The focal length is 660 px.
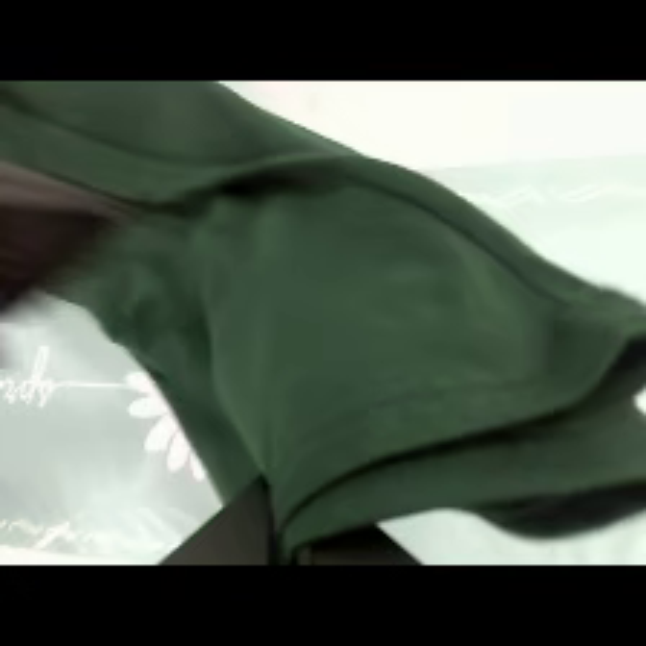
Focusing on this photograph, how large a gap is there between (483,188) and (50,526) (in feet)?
1.17

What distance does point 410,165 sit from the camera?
1.288 ft

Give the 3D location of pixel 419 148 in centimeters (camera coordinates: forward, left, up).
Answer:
(39.0, -8.2, 12.4)

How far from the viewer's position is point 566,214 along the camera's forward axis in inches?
14.28

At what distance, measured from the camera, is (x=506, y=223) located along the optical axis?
0.38 m

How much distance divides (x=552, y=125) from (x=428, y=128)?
67 millimetres

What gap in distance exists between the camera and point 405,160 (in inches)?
15.49

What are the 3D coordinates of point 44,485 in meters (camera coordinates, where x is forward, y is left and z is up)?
(0.460, 0.164, -0.088)

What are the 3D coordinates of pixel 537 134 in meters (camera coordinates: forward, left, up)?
(0.365, -0.141, 0.124)

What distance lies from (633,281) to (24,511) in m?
0.41

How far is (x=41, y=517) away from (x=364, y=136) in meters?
0.34

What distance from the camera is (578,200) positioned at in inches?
14.18

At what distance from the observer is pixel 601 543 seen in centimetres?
37.0

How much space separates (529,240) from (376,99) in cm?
12.4

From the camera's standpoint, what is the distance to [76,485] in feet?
1.49

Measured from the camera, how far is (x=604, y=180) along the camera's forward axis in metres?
0.35

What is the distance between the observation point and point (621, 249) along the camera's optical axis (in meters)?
0.35
